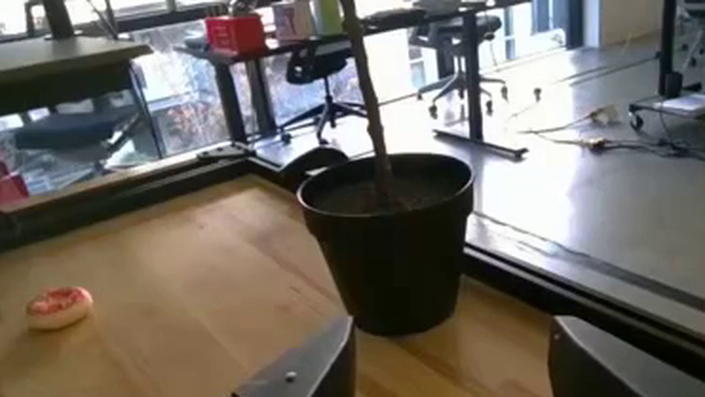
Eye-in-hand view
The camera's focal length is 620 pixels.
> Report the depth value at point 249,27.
Approximately 269.8 cm.
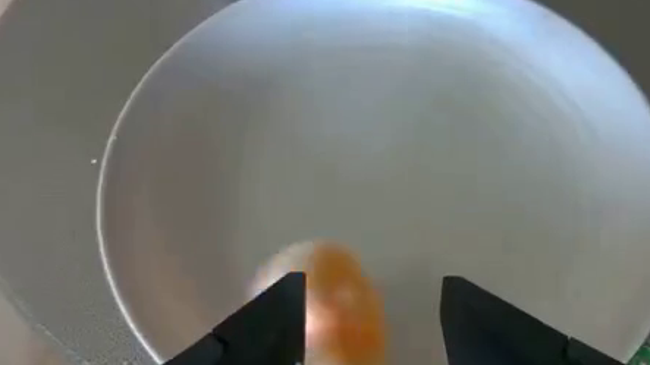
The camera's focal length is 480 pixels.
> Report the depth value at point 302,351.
Approximately 9.4 cm.
